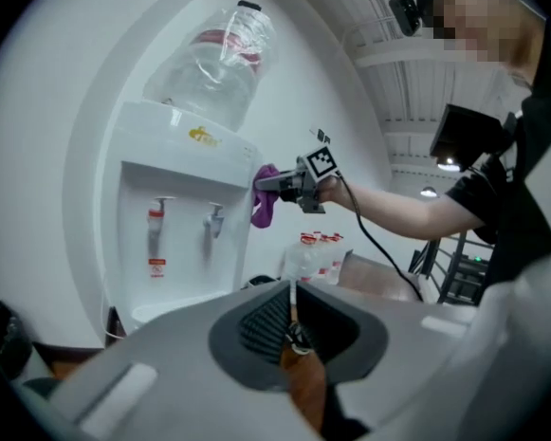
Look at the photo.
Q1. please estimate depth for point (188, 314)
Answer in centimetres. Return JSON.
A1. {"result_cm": 6.1}

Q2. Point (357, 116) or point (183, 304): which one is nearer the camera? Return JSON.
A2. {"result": "point (183, 304)"}

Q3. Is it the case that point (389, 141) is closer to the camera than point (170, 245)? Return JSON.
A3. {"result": false}

